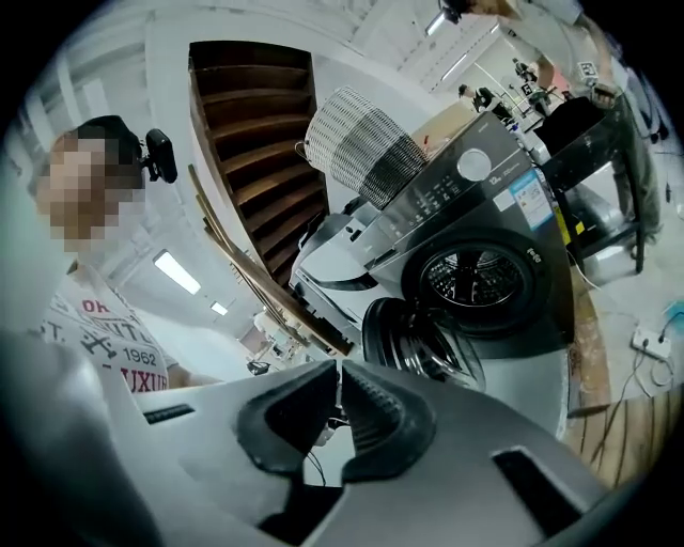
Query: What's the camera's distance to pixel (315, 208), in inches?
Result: 79.6 in.
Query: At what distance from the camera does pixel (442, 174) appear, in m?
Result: 0.267 m.
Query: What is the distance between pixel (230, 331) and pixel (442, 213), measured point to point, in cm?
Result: 462.5 cm.
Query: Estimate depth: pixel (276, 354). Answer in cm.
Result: 362.3 cm.
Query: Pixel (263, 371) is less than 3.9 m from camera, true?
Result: Yes.
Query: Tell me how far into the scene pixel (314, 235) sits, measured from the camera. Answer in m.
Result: 0.932 m.
